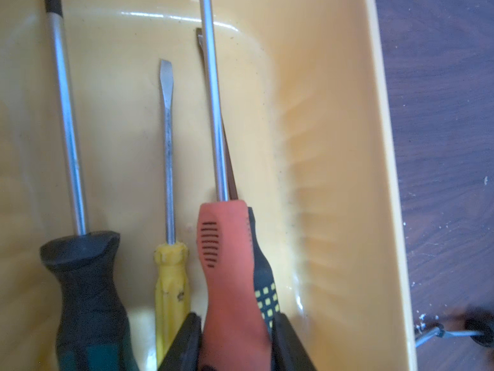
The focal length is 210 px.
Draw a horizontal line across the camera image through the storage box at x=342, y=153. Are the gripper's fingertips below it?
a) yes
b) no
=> a
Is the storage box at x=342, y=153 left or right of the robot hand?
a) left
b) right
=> b
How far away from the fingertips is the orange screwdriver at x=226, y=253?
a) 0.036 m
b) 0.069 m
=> a
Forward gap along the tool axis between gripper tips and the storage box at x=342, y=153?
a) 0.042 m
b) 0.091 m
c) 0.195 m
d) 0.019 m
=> a
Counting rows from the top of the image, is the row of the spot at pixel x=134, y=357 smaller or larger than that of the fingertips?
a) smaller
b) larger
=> b
